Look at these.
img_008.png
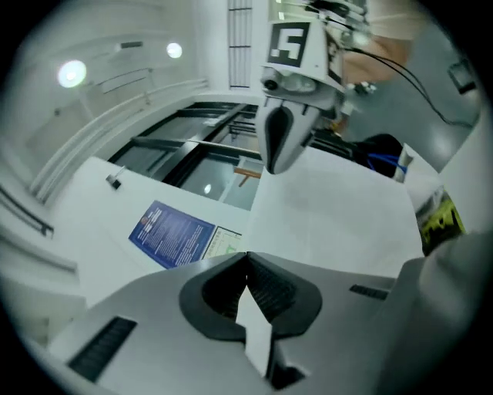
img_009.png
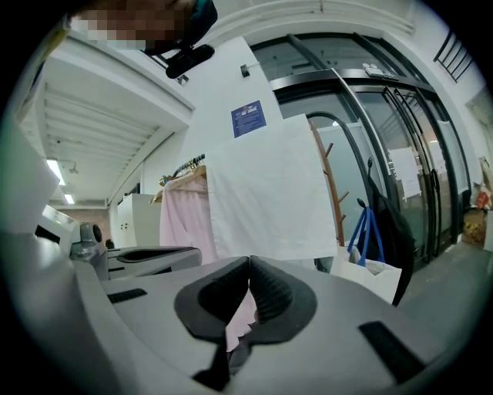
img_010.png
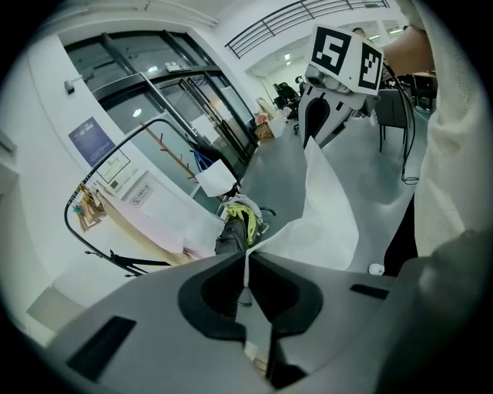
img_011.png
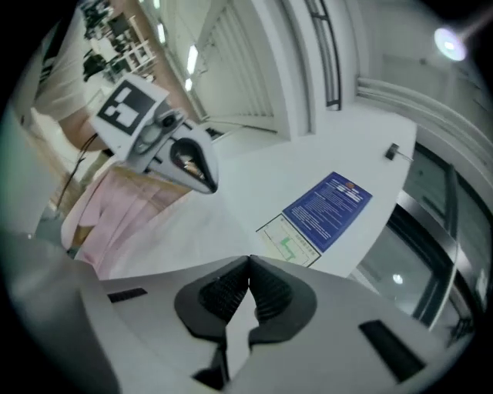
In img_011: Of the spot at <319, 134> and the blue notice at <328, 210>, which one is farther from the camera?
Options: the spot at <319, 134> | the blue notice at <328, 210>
the spot at <319, 134>
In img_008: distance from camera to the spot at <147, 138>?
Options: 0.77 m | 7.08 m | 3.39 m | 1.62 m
1.62 m
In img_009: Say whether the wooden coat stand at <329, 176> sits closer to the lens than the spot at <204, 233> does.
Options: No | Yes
No
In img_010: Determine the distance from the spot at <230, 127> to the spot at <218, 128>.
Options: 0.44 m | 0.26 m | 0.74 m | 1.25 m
0.44 m
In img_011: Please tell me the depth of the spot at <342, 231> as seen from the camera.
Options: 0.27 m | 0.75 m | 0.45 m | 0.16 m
0.45 m
